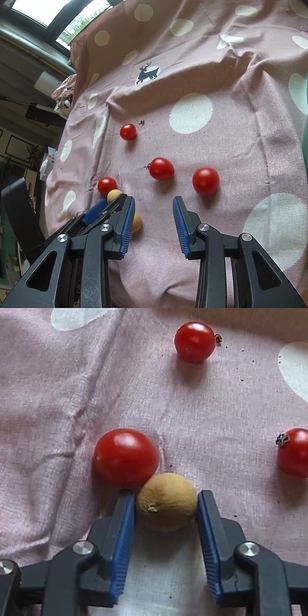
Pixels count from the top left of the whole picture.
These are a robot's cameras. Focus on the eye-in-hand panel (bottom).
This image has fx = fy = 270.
Query: Planning a pinch grasp: is the large red tomato at x=125, y=456 narrower than the 1 centimeter finger gap? Answer in JSON.
Result: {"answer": false}
Query: Planning a pinch grasp: is the tan round longan at x=166, y=503 narrower than the 5.9 centimeters finger gap? Answer in JSON.
Result: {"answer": true}
